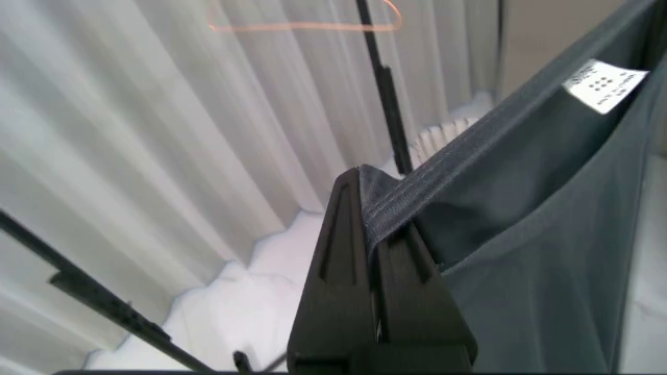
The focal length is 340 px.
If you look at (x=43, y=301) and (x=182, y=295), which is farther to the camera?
(x=182, y=295)

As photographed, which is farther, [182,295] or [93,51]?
[182,295]

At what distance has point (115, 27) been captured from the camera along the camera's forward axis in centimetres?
92.2

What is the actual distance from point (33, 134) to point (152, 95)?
0.331 meters

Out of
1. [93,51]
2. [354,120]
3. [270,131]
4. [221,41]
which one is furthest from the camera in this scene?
[354,120]

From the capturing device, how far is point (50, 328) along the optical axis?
48.07 inches

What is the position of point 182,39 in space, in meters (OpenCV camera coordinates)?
(-0.456, -0.462, 1.016)

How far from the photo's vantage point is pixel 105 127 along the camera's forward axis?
3.336ft

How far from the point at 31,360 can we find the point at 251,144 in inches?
42.97

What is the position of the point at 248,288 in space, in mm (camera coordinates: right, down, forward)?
(-342, 403, 1376)

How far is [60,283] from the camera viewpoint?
1.798ft

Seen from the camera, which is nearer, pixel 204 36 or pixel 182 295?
pixel 204 36

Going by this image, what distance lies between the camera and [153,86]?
3.409 feet

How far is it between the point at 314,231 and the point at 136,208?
69.3cm

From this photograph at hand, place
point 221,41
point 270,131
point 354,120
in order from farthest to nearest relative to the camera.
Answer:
point 354,120
point 270,131
point 221,41

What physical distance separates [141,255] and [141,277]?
0.095m

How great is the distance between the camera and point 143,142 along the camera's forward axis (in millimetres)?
1070

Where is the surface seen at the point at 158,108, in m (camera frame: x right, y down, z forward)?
(-0.560, -0.263, 1.079)

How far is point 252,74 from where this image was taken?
1.156 metres

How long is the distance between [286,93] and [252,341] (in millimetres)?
912

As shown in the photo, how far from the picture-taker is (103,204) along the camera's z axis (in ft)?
3.664

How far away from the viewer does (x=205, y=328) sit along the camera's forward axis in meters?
1.301

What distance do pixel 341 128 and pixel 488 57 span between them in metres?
0.919
